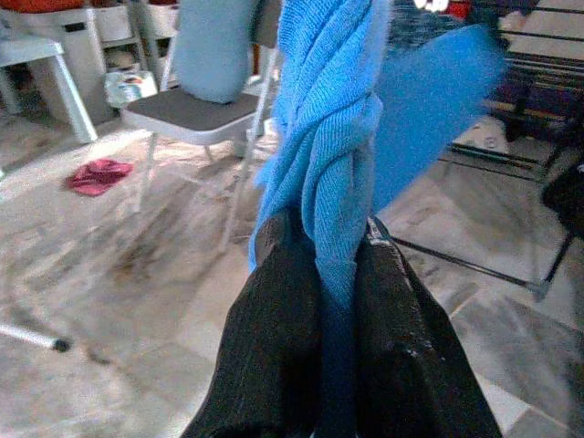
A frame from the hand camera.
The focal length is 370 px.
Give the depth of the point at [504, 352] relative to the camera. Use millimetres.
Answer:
947 millimetres.
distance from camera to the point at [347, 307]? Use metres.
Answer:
0.068 metres.
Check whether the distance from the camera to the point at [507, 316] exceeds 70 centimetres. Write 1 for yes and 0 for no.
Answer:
1
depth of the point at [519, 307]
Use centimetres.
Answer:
105.4 centimetres.
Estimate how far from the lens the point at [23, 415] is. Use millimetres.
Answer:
806 millimetres.
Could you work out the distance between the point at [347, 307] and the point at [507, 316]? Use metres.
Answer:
1.155 metres.
